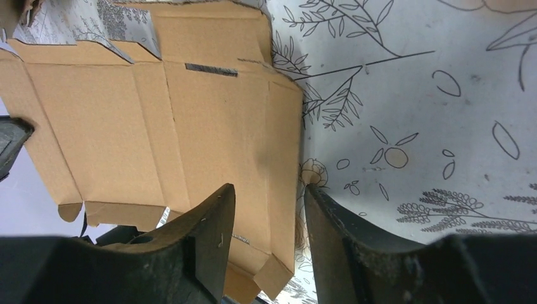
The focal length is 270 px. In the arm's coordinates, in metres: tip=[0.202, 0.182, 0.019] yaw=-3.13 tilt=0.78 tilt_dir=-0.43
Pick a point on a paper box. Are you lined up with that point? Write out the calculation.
Paper box: pixel (159, 128)
Going straight down, the gripper lands at: (282, 179)
Offset right in the image ~ -0.103 m
Offset up in the image ~ 0.005 m
Image right, in the arm's axes = (cos(yaw), sin(yaw)) = (cos(-3.13), sin(-3.13)) = (-1.000, -0.012)
Image up, in the arm's axes = (-sin(yaw), cos(yaw)) = (0.012, -1.000)
Move = offset right * image right + offset up * image up = -0.103 * (-1.000, -0.012) + 0.005 * (0.012, -1.000) = (0.103, -0.004) m
Target = tip + move = (0.202, 0.182) + (0.103, -0.004) = (0.305, 0.178) m
Length of the move = sqrt(0.103**2 + (-0.004)**2) = 0.103 m
Lined up (within 0.02 m)? 0.103 >= 0.02, so no
